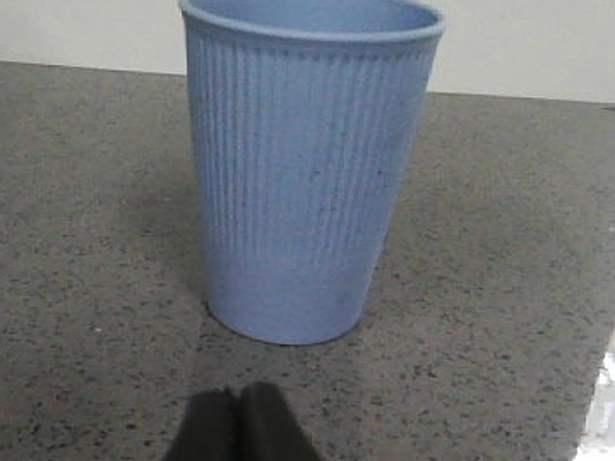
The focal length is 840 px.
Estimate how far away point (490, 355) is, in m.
0.28
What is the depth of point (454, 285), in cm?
32.8
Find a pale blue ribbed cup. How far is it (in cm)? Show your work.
Position in the image: (309, 163)
Edges: (194, 164), (405, 164)
Span in the image = 405 - 194 = 211 px
Real span ~ 6.6 cm
Distance from the camera = focal length * real span / span in the image = 840 * 6.6 / 211 = 26.3 cm
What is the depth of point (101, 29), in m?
0.57
